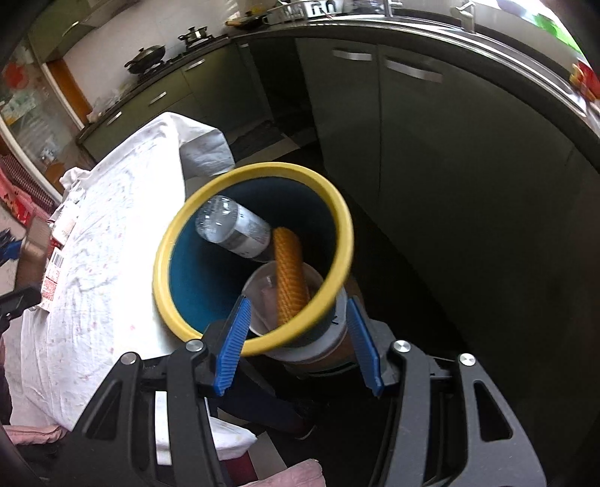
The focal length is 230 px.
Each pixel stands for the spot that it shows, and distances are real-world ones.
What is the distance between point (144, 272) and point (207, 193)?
0.439 feet

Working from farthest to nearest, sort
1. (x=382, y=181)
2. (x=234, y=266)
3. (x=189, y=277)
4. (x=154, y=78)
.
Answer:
(x=154, y=78) → (x=382, y=181) → (x=234, y=266) → (x=189, y=277)

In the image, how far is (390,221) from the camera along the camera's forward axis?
0.731 metres

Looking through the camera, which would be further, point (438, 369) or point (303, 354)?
point (303, 354)

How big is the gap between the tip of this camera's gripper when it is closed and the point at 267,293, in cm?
24.9

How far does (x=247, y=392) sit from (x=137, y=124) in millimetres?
1651

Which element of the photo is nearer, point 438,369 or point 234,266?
point 438,369

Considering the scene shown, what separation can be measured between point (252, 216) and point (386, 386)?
10.75 inches

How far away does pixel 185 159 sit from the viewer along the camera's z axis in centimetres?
48.2

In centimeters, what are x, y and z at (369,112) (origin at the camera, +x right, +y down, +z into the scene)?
(18.1, -33.5, 49.4)

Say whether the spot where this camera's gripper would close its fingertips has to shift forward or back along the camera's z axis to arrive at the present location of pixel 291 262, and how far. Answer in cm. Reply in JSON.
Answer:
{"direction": "forward", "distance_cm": 17.1}

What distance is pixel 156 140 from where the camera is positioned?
34.8cm

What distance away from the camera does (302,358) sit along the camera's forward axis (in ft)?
1.265

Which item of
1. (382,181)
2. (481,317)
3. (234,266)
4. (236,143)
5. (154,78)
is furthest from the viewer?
(236,143)

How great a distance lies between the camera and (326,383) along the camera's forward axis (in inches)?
25.73

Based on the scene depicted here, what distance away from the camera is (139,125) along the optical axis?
3.722 feet

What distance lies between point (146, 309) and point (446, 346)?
0.815m

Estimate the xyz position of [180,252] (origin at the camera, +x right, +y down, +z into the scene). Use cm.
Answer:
(-15.2, 0.9, 27.5)

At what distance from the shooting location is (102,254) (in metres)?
0.218

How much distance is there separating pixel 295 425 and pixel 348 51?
38.41 inches

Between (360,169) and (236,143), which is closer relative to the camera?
(360,169)

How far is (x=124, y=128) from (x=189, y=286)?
1564 mm

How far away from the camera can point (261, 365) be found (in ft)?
2.386

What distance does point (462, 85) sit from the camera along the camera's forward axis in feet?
0.708

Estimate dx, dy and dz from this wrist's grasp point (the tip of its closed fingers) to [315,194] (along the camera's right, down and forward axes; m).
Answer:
(0.019, -0.093, 0.124)

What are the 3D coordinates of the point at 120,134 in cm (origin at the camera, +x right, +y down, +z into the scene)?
(-121.7, -76.1, 109.4)

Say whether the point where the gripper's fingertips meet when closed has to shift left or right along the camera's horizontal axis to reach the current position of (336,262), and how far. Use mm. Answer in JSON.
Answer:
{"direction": "right", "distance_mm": 31}
